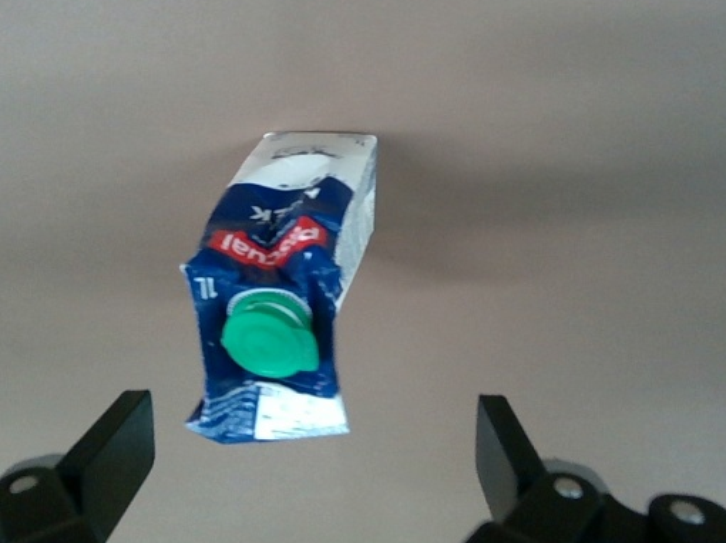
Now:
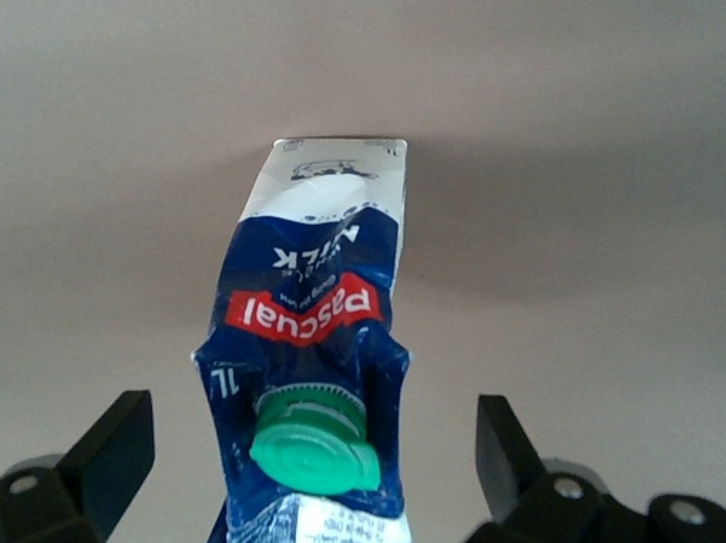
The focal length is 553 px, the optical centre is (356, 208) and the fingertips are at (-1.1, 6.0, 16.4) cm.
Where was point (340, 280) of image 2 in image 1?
[298, 221]
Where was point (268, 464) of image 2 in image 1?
[234, 350]
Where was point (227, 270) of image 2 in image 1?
[213, 219]
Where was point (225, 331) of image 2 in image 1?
[208, 252]
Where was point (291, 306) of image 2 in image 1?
[261, 244]
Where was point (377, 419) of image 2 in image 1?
[319, 319]
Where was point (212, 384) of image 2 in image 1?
[196, 287]
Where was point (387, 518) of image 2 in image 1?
[325, 397]
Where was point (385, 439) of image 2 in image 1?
[323, 335]
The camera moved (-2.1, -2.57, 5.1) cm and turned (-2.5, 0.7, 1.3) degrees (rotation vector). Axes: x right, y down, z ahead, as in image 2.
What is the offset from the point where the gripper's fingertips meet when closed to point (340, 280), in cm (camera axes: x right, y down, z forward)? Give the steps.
Same point in image 1: (298, 221)
Lens distortion: small
Corrected for the turn = (298, 221) rotated by (2.5, -0.7, -1.3) degrees = (291, 198)
Shift in y = 198 − 280 = -82 px
Pixels from centre = 198 − 208 = -10 px
Depth = (focal length × move down − pixels from centre × move ahead) ÷ shift = (553 × (-2.57) − (-10) × 5.1) ÷ (-82) = (-1421.21 − (-51)) ÷ (-82) = -1370.21 ÷ (-82) = 16.7 cm
Right of the camera = (x − centre x) × depth ÷ focal length = (340 − 356) × 16.7 ÷ 553 = -0.5 cm
Down from the camera = (y − centre y) × depth ÷ focal length = (280 − 208) × 16.7 ÷ 553 = 2.2 cm
Offset = (right, down, depth) − fingertips = (-0.5, 2.2, 16.7) − (-1.1, 6.0, 16.4) = (0.6, -3.8, 0.3) cm
Between the fingers? no
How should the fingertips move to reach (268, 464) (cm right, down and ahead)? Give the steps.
Same point in image 1: (234, 350)
Lens distortion: small
Corrected for the turn = (234, 350) rotated by (2.5, -0.7, -1.3) degrees = (231, 328)
Shift in y = 328 − 464 = -136 px
Pixels from centre = 328 − 208 = 120 px
Depth = (focal length × move down − pixels from centre × move ahead) ÷ shift = (553 × (-2.57) − 120 × 5.1) ÷ (-136) = (-1421.21 − 612) ÷ (-136) = -2033.21 ÷ (-136) = 15.0 cm
Right of the camera = (x − centre x) × depth ÷ focal length = (268 − 356) × 15.0 ÷ 553 = -2.4 cm
Down from the camera = (y − centre y) × depth ÷ focal length = (464 − 208) × 15.0 ÷ 553 = 6.9 cm
Offset = (right, down, depth) − fingertips = (-2.4, 6.9, 15.0) − (-1.1, 6.0, 16.4) = (-1.3, 0.9, -1.4) cm
Between the fingers? yes
